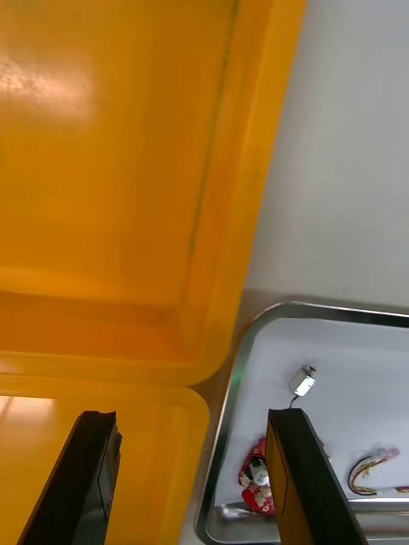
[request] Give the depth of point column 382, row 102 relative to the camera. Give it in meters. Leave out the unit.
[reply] 0.232
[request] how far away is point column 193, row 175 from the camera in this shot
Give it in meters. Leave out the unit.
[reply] 0.229
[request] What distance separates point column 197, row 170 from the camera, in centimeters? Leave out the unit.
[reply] 22.8
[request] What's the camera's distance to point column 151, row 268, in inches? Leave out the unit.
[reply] 9.7
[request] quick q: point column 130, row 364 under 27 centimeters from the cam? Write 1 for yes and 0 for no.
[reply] 1
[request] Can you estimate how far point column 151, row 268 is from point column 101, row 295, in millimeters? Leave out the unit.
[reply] 42
